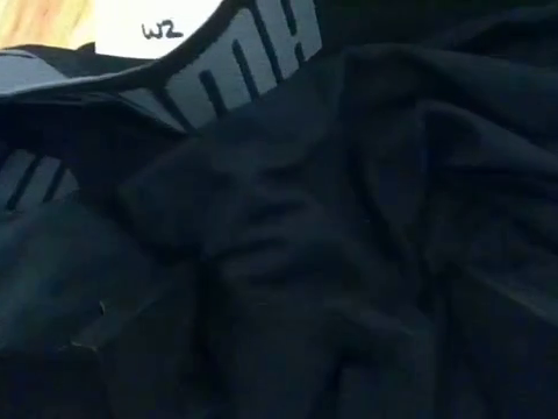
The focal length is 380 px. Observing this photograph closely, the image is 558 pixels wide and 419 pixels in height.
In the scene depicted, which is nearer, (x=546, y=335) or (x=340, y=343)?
(x=546, y=335)

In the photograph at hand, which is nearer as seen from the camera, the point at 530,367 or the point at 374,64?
the point at 530,367

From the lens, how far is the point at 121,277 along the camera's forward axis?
3.91 inches

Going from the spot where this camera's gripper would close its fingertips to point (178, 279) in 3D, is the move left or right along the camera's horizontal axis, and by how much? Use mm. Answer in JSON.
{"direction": "left", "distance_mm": 37}

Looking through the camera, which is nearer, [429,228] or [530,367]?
[530,367]

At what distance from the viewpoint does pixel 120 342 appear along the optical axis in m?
0.068

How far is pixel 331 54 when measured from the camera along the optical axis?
0.109 metres

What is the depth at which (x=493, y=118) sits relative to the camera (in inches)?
3.92

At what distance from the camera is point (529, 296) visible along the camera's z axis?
76 millimetres

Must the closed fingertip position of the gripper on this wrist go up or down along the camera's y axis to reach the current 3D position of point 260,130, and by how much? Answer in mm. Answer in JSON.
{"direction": "up", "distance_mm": 42}

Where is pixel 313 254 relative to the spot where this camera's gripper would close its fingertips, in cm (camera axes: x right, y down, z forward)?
(-0.4, -0.9, -1.1)

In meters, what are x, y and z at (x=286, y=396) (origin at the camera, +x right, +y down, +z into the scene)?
(0.002, 0.047, 0.095)

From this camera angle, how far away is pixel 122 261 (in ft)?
0.332

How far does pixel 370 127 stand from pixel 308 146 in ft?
0.061

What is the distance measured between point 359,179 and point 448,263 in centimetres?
3.3

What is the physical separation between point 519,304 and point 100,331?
7.9 cm

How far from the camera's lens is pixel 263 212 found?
99 mm

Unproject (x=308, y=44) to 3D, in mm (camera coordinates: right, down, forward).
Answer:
(8, -46, 106)

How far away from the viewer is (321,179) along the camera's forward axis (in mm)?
104

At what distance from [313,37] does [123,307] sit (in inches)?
3.35

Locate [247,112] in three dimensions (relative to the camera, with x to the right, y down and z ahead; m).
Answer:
(-0.009, -0.027, 0.104)

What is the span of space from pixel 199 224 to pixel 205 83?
0.037 m

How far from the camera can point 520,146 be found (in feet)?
0.312

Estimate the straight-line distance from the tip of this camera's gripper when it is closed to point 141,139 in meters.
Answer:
0.067

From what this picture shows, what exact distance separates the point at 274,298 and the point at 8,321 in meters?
0.063
